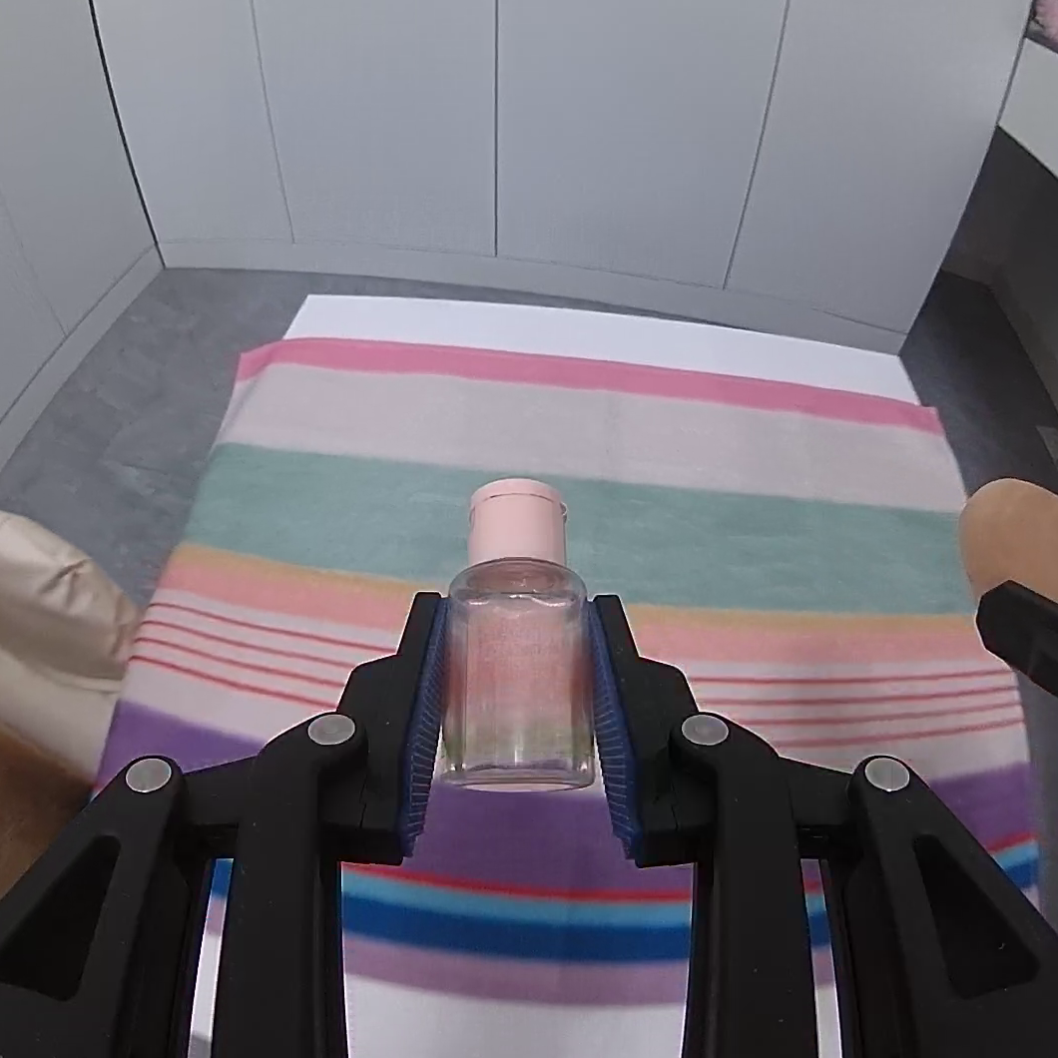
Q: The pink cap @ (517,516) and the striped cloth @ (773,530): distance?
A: I get 29.4 cm.
